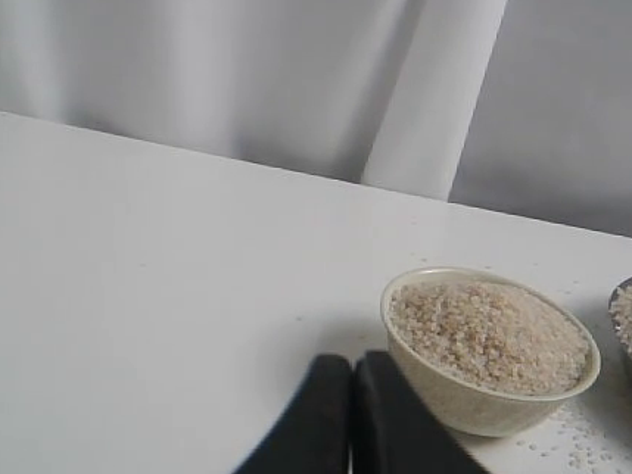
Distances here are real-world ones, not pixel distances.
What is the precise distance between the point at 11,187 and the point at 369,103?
31.9cm

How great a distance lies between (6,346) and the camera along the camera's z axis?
411 mm

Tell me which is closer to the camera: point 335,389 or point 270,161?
point 335,389

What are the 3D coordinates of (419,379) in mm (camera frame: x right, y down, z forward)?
(54, 74, 375)

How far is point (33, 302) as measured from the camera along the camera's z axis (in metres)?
0.449

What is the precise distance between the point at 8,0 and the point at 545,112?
0.493 meters

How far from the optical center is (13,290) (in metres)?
0.456

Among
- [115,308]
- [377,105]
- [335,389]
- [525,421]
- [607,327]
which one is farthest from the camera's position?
[377,105]

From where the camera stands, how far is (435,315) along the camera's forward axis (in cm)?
42.8

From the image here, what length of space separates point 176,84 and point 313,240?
21.6 cm

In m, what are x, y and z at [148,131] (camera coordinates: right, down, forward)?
(-0.162, -0.102, 0.710)

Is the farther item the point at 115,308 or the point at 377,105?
the point at 377,105

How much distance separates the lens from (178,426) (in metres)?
0.378

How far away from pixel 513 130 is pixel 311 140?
19.7cm

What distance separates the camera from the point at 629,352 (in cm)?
44.4

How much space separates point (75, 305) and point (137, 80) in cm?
29.9

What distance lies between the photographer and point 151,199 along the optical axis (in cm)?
59.6

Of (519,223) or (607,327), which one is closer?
(607,327)

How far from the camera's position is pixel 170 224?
56.5cm

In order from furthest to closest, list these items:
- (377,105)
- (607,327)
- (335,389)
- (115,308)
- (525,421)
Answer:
(377,105) > (607,327) > (115,308) > (525,421) > (335,389)

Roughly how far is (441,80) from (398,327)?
0.306 metres

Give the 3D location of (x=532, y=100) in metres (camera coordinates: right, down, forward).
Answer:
(0.205, -0.129, 0.682)

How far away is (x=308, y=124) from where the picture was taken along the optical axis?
706mm
